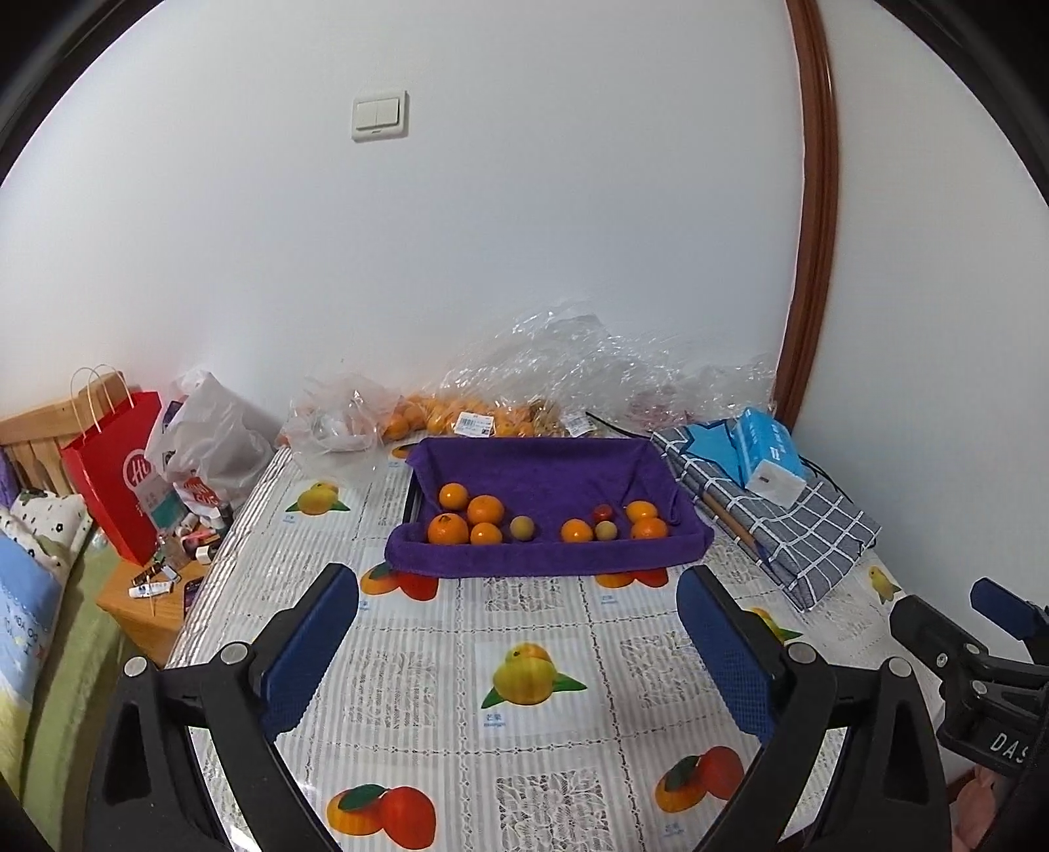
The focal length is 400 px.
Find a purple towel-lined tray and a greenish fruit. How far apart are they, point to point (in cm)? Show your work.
Purple towel-lined tray: at (550, 561), depth: about 39.4 cm
Greenish fruit: at (522, 526), depth: about 43.2 cm
Gap in the image plane: about 4.0 cm
Depth gap = 43.2 - 39.4 = 3.8 cm
Total distance = sqrt(gap in the image plane^2 + depth gap^2) = sqrt(4.0^2 + 3.8^2) = 5.5 cm
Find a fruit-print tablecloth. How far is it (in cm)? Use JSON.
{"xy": [524, 617], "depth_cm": 36.0}
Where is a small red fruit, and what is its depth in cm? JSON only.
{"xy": [601, 512], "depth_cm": 45.8}
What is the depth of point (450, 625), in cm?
34.6
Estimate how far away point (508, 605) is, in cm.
37.2
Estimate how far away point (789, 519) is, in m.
0.458
